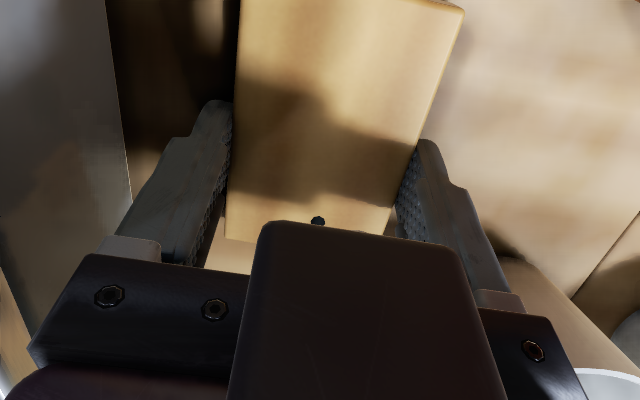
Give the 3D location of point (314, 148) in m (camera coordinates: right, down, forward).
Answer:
(-0.002, -0.020, 0.146)

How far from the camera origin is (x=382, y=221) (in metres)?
0.164

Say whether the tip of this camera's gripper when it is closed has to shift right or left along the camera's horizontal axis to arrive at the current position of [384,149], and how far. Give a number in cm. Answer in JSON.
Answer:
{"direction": "right", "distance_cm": 2.5}

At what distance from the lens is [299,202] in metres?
0.160

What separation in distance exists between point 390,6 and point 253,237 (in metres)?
0.107

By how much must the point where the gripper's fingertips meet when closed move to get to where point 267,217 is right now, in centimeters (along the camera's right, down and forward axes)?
(-2.3, 2.8, 0.8)

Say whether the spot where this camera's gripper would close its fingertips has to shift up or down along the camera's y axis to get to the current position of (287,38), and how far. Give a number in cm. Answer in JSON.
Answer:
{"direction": "up", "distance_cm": 3.2}

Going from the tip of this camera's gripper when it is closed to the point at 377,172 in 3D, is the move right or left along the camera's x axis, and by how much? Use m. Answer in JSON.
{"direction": "right", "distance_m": 0.023}

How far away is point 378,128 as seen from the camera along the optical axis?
0.461 ft

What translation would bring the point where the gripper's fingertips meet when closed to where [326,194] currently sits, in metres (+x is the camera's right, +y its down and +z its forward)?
(0.003, 0.018, 0.000)

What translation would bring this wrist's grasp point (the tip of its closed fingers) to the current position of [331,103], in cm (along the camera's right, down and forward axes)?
(0.4, -1.4, -2.1)

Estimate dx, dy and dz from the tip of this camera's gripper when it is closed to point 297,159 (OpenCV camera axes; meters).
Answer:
(-0.009, 0.005, -0.008)

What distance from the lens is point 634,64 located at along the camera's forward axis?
0.470 feet

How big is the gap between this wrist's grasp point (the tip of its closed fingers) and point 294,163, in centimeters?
1.4

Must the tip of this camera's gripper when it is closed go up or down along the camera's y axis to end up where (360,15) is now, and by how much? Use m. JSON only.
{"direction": "up", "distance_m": 0.037}

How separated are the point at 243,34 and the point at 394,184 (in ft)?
0.257

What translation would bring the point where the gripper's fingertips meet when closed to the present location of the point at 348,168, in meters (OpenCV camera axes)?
(0.011, 0.008, -0.007)

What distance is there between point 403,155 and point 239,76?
2.62 inches

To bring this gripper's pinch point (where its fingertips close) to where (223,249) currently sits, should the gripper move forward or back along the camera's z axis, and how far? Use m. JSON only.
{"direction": "forward", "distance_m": 0.039}

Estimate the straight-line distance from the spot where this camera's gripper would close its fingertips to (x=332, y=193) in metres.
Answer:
0.019
